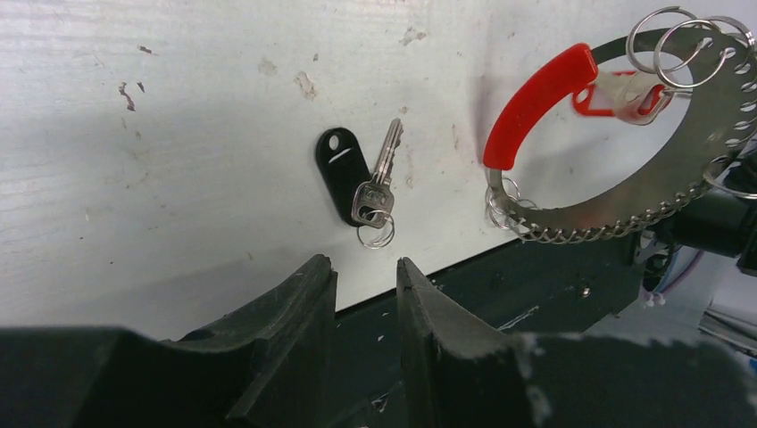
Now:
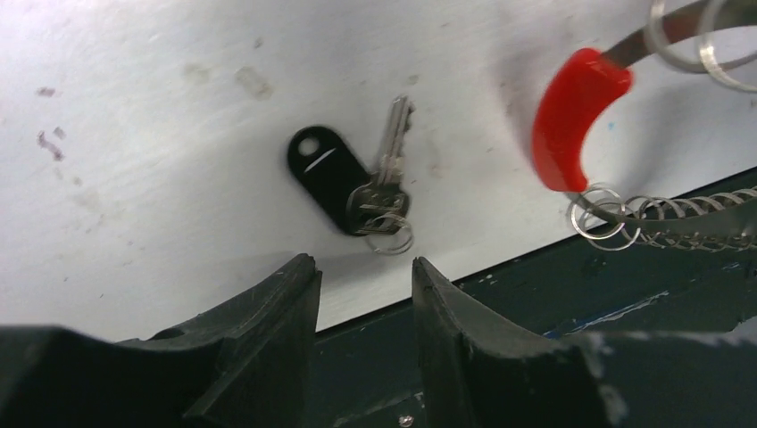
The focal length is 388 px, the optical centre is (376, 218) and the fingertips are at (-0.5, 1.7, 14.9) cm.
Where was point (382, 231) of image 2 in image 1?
[373, 224]
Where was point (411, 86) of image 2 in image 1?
[403, 114]
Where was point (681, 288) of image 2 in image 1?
[545, 303]
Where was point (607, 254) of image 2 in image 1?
[504, 270]
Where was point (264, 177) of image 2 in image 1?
[296, 162]
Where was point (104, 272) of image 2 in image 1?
[126, 235]
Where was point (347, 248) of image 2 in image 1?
[342, 237]
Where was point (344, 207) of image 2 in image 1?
[352, 197]
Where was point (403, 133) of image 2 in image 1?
[395, 147]
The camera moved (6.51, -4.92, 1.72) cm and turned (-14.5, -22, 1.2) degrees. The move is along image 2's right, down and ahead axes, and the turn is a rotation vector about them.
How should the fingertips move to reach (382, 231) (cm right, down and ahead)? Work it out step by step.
In image 1: (373, 224)
Lens distortion: small
Without the rotation = (373, 224) rotated by (14.5, 22, -1.2) degrees = (532, 118)
Shift in x = 532 - 382 = 150 px
Pixels from centre = 532 - 376 = 156 px
Depth = (focal length * move right - pixels from centre * move ahead) / shift = (388 * 6.51 - 156 * 1.72) / 150 = (2525.88 - 268.32) / 150 = 2257.56 / 150 = 15.1 cm
Right of the camera = (x - centre x) * depth / focal length = (382 - 376) * 15.1 / 388 = 0.2 cm
Down from the camera = (y - centre y) * depth / focal length = (231 - 218) * 15.1 / 388 = 0.5 cm
From the fingertips = (right, down, depth) - fingertips = (0.2, 0.5, 15.1) - (-0.5, 1.7, 14.9) = (0.7, -1.2, 0.2) cm
Would closing now pinch that exact spot? maybe
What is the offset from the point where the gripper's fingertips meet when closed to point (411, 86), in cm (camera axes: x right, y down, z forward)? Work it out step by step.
In image 1: (403, 114)
Lens distortion: small
Without the rotation = (403, 114) rotated by (14.5, 22, -1.2) degrees = (575, -26)
Shift in x = 575 - 411 = 164 px
Pixels from centre = 575 - 376 = 199 px
Depth = (focal length * move right - pixels from centre * move ahead) / shift = (388 * 6.51 - 199 * 1.72) / 164 = (2525.88 - 342.28) / 164 = 2183.6 / 164 = 13.3 cm
Right of the camera = (x - centre x) * depth / focal length = (411 - 376) * 13.3 / 388 = 1.2 cm
Down from the camera = (y - centre y) * depth / focal length = (86 - 218) * 13.3 / 388 = -4.5 cm
From the fingertips = (right, down, depth) - fingertips = (1.2, -4.5, 13.3) - (-0.5, 1.7, 14.9) = (1.7, -6.2, -1.6) cm
Would closing now pinch that exact spot? no
